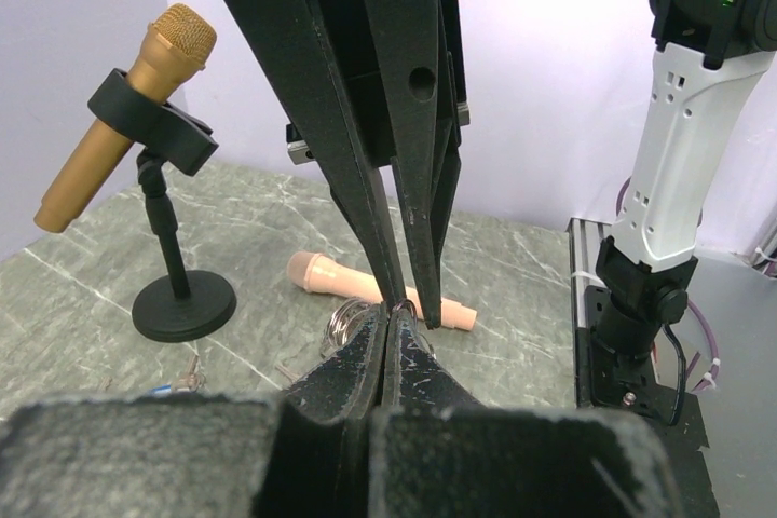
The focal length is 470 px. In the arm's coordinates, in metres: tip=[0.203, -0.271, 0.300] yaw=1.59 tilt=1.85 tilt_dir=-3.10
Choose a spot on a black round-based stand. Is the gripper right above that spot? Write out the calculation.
Black round-based stand: pixel (183, 307)
Where the gripper would land: below the image
Offset right in the image ≈ -0.237 m
Offset up in the image ≈ 0.286 m
Image right, in the arm's axes = (cos(yaw), sin(yaw)) = (cos(1.59), sin(1.59)) = (-0.019, 1.000)
Image up, in the arm's axes = (-sin(yaw), cos(yaw)) = (-1.000, -0.019)
Move = offset right × image right + offset up × image up = -0.237 × (-0.019, 1.000) + 0.286 × (-1.000, -0.019) = (-0.281, -0.242) m
Target = tip + move = (0.203, -0.271) + (-0.281, -0.242) = (-0.078, -0.513) m
Length of the move = √((-0.281)² + (-0.242)²) = 0.371 m
Lined up (within 0.02 m)? 0.371 ≥ 0.02, so no
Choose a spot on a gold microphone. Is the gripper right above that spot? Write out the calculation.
Gold microphone: pixel (90, 164)
Where the gripper would land: below the image
Offset right in the image ≈ -0.270 m
Offset up in the image ≈ 0.261 m
Image right, in the arm's axes = (cos(yaw), sin(yaw)) = (cos(1.59), sin(1.59)) = (-0.019, 1.000)
Image up, in the arm's axes = (-sin(yaw), cos(yaw)) = (-1.000, -0.019)
Move = offset right × image right + offset up × image up = -0.270 × (-0.019, 1.000) + 0.261 × (-1.000, -0.019) = (-0.256, -0.275) m
Target = tip + move = (0.203, -0.271) + (-0.256, -0.275) = (-0.053, -0.546) m
Length of the move = √((-0.256)² + (-0.275)²) = 0.376 m
Lined up (within 0.02 m)? 0.376 ≥ 0.02, so no
